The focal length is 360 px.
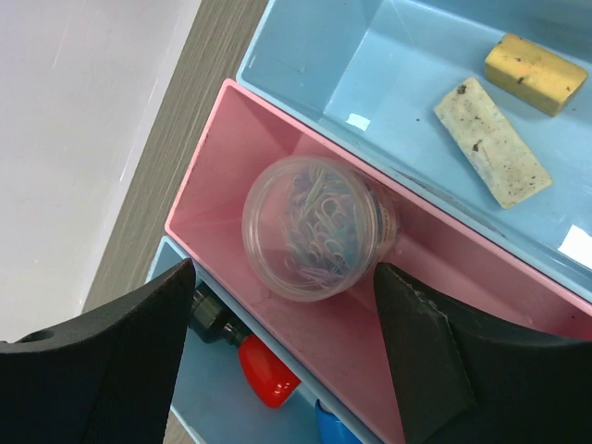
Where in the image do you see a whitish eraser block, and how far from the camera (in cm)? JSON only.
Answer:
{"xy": [490, 141], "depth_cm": 14.7}

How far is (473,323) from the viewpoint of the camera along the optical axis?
8.4 cm

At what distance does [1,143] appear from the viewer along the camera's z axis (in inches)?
8.72

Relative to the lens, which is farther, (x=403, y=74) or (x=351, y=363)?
(x=403, y=74)

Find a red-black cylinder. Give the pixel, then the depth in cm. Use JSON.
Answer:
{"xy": [245, 356], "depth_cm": 19.9}

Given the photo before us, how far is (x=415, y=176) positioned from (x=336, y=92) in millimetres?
65

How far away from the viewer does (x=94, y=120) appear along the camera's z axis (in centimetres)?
25.4

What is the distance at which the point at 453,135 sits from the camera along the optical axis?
15.6 cm

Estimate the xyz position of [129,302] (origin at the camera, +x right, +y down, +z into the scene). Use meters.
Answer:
(-0.046, 0.022, 0.100)

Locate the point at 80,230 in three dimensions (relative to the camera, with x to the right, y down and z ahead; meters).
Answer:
(-0.181, 0.006, 0.300)

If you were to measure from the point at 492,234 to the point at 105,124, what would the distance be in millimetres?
263

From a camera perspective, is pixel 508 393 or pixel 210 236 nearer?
pixel 508 393

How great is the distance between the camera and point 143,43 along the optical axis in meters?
0.25

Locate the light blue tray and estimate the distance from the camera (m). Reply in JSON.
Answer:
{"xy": [417, 55], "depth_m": 0.175}

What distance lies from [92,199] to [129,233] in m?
0.04

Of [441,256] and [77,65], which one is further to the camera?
[77,65]

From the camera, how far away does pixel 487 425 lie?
70 millimetres

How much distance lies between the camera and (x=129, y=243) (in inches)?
11.94

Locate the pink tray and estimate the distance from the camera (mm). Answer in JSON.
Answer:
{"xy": [435, 277], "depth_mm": 173}

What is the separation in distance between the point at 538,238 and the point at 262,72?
0.14 metres

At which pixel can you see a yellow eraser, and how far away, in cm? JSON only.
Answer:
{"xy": [536, 71], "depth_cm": 13.0}

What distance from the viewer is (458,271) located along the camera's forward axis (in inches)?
6.57
